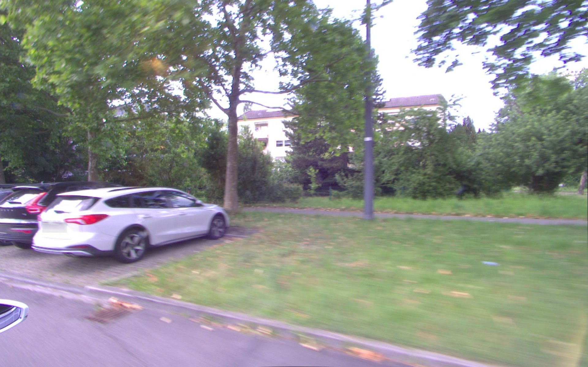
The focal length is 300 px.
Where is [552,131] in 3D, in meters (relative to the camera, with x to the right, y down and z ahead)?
(15.87, -3.43, 18.50)

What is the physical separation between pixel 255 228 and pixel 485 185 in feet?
66.3

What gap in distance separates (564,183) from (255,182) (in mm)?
18588

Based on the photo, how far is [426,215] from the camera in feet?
45.7

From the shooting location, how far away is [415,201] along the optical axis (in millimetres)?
18067

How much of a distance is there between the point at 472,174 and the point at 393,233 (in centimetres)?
1616

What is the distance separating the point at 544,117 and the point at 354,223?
51.7ft

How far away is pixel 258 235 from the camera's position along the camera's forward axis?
27.3ft

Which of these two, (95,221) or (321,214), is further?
(321,214)

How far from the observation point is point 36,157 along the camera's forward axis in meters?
26.6

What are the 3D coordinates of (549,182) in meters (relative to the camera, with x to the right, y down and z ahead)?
(16.33, -0.44, 19.28)

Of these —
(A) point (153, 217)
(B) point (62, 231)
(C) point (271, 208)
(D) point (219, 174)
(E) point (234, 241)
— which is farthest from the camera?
(D) point (219, 174)

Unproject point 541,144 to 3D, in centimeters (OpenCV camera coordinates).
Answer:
(1408, -247, 1712)

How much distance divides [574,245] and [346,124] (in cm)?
837

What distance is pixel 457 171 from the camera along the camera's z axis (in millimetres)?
20894

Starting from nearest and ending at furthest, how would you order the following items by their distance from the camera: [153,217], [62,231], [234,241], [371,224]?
[62,231], [153,217], [234,241], [371,224]

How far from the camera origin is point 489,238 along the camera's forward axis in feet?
24.2

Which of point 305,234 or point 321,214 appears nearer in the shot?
point 305,234

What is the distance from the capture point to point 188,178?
22027mm

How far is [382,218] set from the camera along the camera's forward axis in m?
12.4

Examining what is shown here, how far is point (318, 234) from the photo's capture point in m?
8.30

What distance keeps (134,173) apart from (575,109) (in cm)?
4197

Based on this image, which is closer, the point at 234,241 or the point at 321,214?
the point at 234,241
